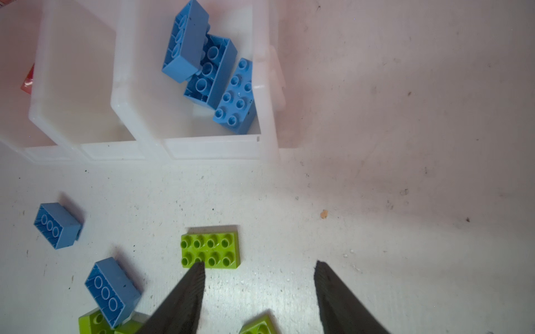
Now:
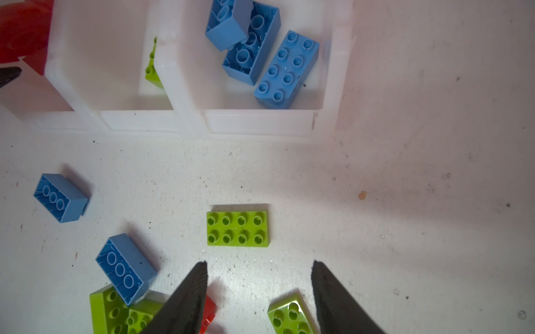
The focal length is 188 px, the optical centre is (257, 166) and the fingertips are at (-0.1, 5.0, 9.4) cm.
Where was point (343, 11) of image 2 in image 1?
[261, 47]
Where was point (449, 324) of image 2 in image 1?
out of view
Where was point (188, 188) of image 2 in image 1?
[166, 212]
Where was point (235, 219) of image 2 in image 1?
[205, 242]
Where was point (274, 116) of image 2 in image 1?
[222, 141]
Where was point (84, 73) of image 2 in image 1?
[63, 112]
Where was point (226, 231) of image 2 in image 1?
[199, 253]
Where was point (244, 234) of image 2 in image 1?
[214, 256]
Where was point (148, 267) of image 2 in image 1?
[132, 289]
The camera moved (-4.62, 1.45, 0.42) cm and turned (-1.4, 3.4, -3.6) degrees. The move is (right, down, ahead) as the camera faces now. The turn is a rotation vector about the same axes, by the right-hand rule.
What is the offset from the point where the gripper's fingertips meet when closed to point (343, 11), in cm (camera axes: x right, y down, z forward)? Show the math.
In image 1: (261, 47)
Lens distortion: small
Corrected for the turn = (261, 47) rotated by (1.4, -3.4, 3.6) degrees = (258, 41)
Disparity in x = 258 - 343 = -85 px
Pixels from centre = 258 - 257 = 1 px
Depth = (focal length × move right - pixels from centre × move ahead) / disparity = (188 × (-4.62) - 1 × 0.42) / (-85) = (-868.56 - 0.42) / (-85) = -868.98 / (-85) = 10.2 cm
Right of the camera ≈ 4.7 cm
Down from the camera ≈ -7.9 cm
Offset = (right, down, depth) - fingertips = (4.7, -7.9, 10.2) - (-0.1, 5.0, 9.4) = (4.8, -12.9, 0.8) cm
Between the fingers? no
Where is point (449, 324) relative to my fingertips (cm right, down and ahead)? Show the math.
In image 1: out of view, so can't triangulate
Estimated depth ≈ 14.4 cm
Right of the camera ≈ 14.8 cm
Down from the camera ≈ 11.4 cm
Offset = (right, down, depth) - fingertips = (14.8, 11.4, 14.4) - (-0.1, 5.0, 9.4) = (14.9, 6.4, 5.0) cm
Between the fingers? no
